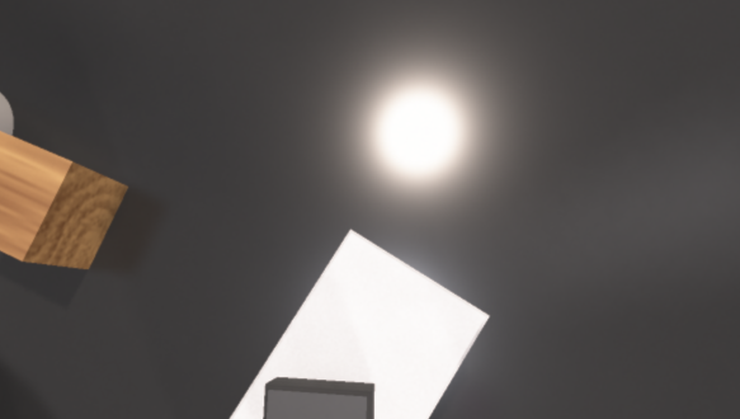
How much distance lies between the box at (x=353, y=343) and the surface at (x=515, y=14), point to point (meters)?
It comes to 0.135 m.

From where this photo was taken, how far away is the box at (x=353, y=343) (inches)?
Estimated at 5.0 in.

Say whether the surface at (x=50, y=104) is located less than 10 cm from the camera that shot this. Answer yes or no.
no

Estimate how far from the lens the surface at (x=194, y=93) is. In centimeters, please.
That's 19.2 cm.

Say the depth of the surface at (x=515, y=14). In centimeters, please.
About 19.0 cm from the camera.

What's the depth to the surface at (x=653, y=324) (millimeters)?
I'd estimate 168 mm.

